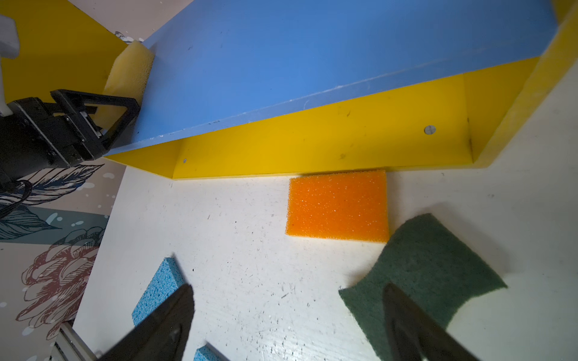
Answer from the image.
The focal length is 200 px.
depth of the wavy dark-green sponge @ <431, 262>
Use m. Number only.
0.168
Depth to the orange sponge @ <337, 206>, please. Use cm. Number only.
22.6
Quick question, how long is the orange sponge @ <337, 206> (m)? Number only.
0.112
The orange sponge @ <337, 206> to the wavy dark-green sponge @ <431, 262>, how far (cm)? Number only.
9.3
